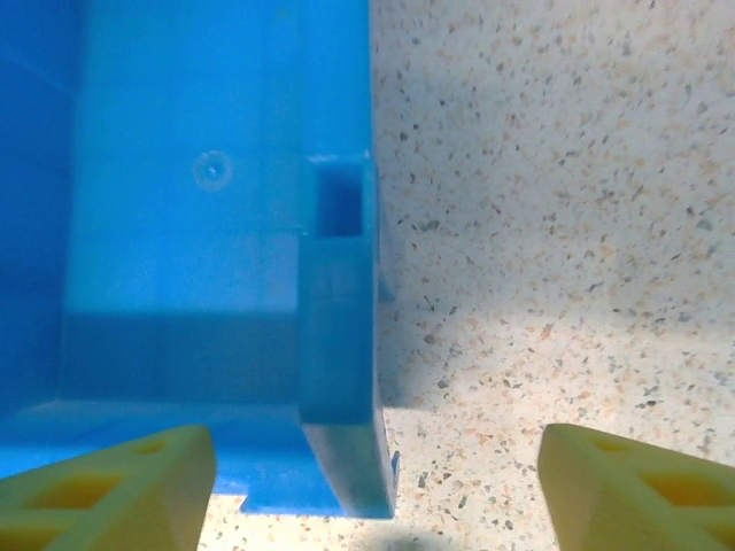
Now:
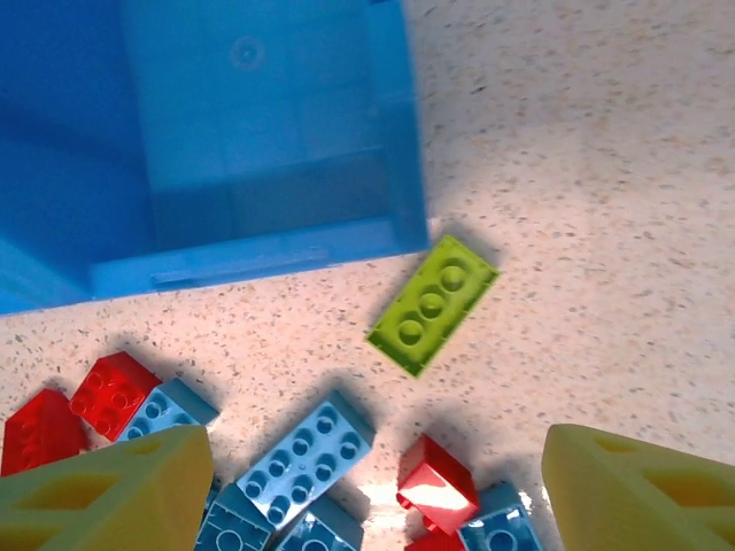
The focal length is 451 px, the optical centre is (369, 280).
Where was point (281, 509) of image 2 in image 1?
out of view
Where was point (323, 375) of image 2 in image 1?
out of view
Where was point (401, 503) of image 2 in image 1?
out of view
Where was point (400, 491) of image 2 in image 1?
out of view
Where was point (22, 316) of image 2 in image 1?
out of view
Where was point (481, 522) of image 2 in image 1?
out of view
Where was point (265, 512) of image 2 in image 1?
out of view
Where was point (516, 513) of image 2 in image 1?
out of view
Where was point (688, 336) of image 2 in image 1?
out of view
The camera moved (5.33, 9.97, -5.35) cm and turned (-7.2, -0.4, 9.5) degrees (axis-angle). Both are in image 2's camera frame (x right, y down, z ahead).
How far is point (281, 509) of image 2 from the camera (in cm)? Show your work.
Same point in image 1: out of view, so can't triangulate
Depth ~ 21.2 cm
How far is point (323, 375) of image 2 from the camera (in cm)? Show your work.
Same point in image 1: out of view, so can't triangulate
Depth ~ 23.1 cm
